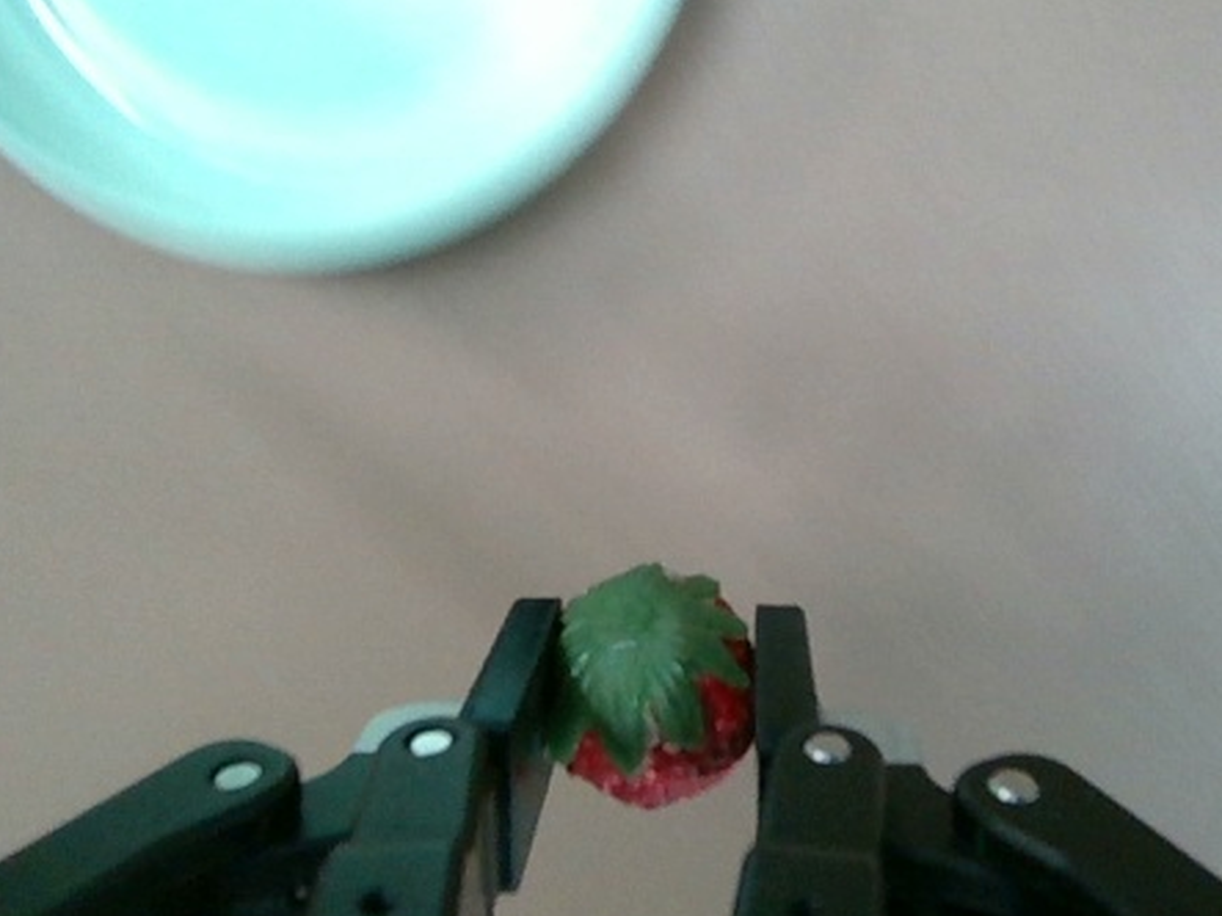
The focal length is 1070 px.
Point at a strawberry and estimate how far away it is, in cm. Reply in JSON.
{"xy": [649, 685], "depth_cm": 13.6}
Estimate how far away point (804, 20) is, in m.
0.24
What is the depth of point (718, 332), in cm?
26.0
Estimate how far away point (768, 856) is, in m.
0.09
